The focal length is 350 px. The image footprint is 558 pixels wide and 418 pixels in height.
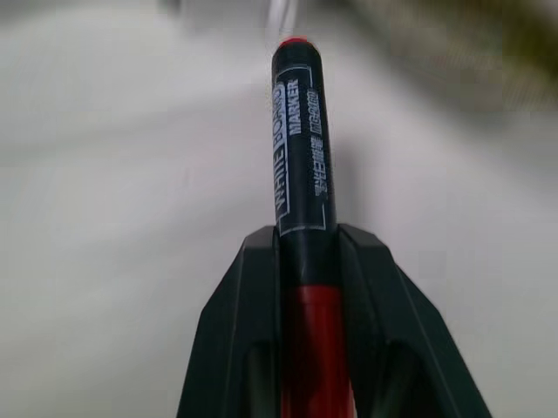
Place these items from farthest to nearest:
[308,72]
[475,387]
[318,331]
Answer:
[308,72] > [318,331] > [475,387]

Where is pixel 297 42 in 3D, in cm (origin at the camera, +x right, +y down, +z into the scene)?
(0.8, -5.6, 11.4)

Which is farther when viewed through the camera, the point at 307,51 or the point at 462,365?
the point at 307,51

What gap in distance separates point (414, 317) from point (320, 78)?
8.0cm

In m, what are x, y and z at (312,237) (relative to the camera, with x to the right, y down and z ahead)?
(0.010, 0.007, 0.086)

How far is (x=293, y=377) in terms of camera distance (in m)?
0.074

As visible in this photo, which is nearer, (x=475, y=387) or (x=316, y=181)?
(x=475, y=387)

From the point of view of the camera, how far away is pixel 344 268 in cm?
8.1

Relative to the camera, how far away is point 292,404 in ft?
0.240

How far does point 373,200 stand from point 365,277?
8.3 centimetres

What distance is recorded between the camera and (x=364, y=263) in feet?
0.235

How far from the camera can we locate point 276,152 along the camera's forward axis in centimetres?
10.2

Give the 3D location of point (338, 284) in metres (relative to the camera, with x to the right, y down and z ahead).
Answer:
(0.015, 0.018, 0.082)

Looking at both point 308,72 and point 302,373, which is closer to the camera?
point 302,373

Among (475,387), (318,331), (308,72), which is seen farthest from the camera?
(308,72)

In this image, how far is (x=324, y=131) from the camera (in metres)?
0.104

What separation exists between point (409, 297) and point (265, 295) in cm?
2.7

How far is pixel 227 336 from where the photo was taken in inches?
2.36

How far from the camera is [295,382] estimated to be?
0.073 metres

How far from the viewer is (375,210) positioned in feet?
0.472
